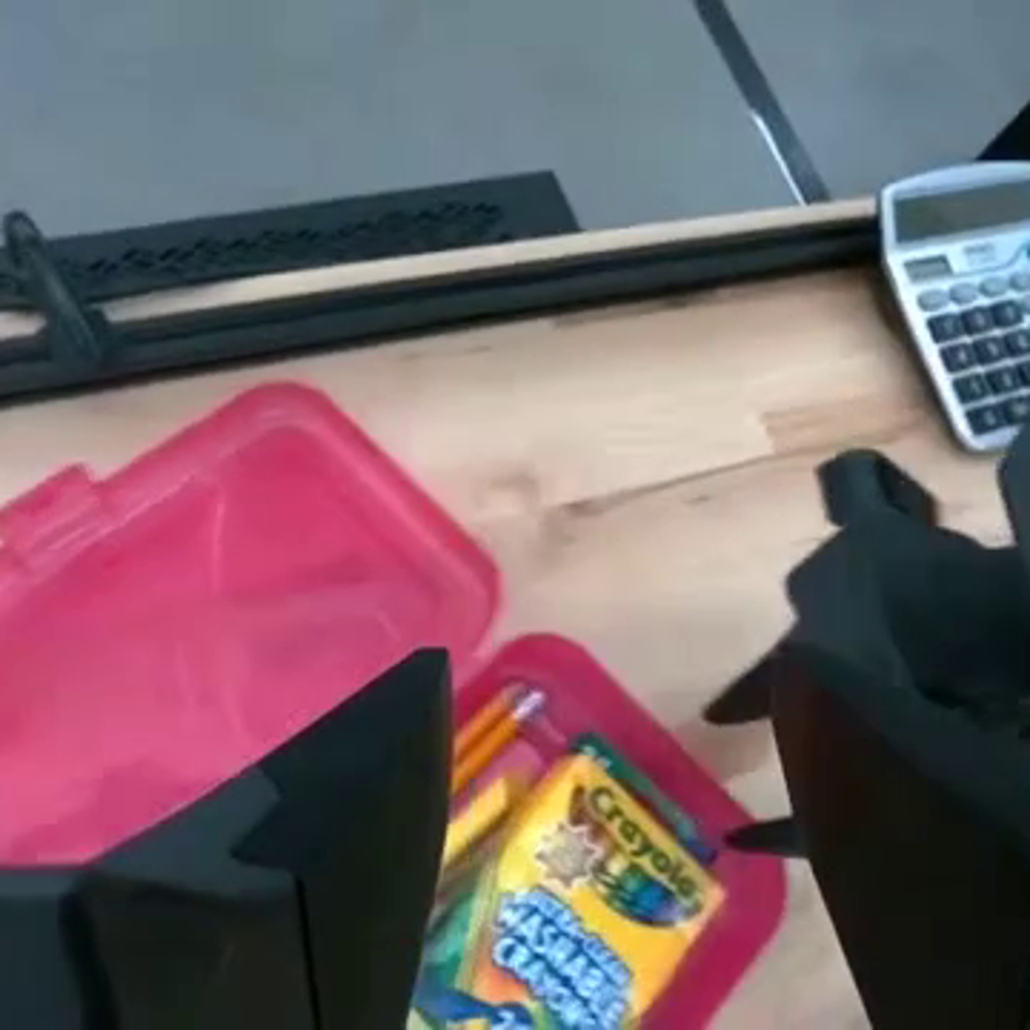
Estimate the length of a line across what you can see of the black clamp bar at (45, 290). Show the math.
Physical span ≈ 6.6 cm
Opposite edges: (1, 230), (97, 361)
Apparent span = √((97 - 1)² + (361 - 230)²) = 162 px
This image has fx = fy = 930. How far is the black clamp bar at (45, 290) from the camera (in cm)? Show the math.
Depth = focal length × physical span / apparent span = 930 × 6.6 / 162 = 37.9 cm
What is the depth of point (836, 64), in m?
2.064
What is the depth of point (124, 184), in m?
1.502
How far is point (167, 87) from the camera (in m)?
1.597
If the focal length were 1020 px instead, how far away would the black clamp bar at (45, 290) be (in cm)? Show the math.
Depth = focal length × physical span / apparent span = 1020 × 6.6 / 162 = 41.6 cm
